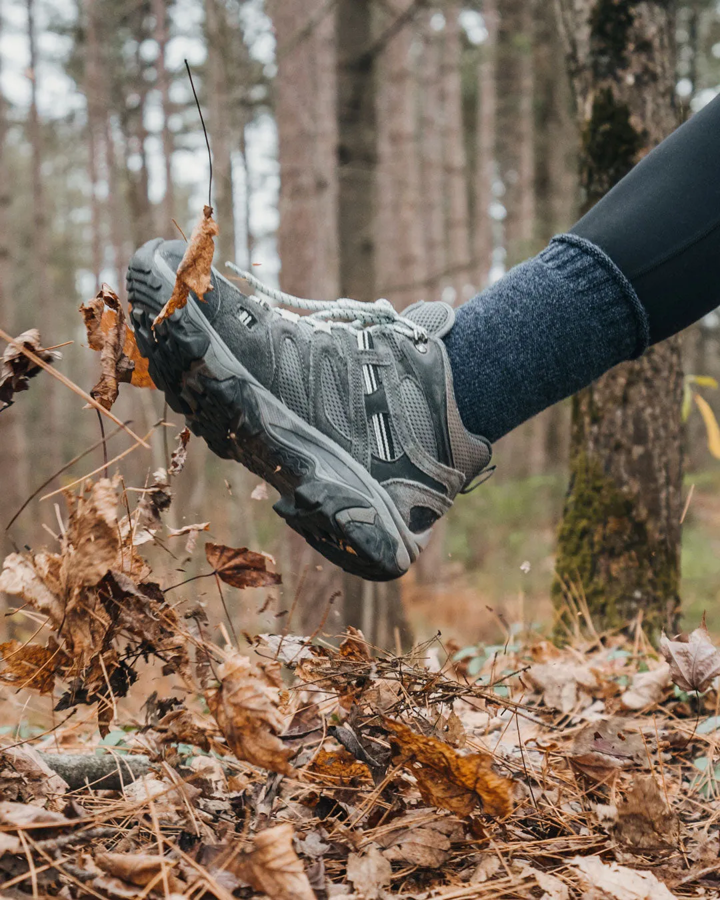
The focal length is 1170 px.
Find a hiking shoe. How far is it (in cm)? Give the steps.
Position in the image: (317, 406)
Endpoints: (128, 271), (449, 503)
Span in the image = sqrt((449 - 128)^2 + (503 - 271)^2) = 396 px
Actual span ≈ 25.9 cm
Distance = focal length * actual span / span in the image = 1170 * 25.9 / 396 = 76.5 cm
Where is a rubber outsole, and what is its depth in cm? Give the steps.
Position in the image: (265, 433)
Endpoints: (128, 271), (401, 573)
Span in the image = sqrt((401 - 128)^2 + (573 - 271)^2) = 407 px
Actual span ≈ 25.9 cm
Distance = focal length * actual span / span in the image = 1170 * 25.9 / 407 = 74.5 cm
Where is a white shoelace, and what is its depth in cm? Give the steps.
Position in the image: (339, 310)
Endpoints: (227, 265), (427, 333)
Span in the image = sqrt((427 - 227)^2 + (333 - 265)^2) = 211 px
Actual span ≈ 14.7 cm
Distance = focal length * actual span / span in the image = 1170 * 14.7 / 211 = 81.5 cm
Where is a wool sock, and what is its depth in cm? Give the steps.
Position in the image: (543, 335)
Endpoints: (458, 403), (620, 272)
Span in the image = sqrt((620 - 458)^2 + (403 - 272)^2) = 208 px
Actual span ≈ 14.0 cm
Distance = focal length * actual span / span in the image = 1170 * 14.0 / 208 = 78.8 cm
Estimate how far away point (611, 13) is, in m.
1.070
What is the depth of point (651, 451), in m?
1.092
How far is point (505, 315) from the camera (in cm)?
79.1
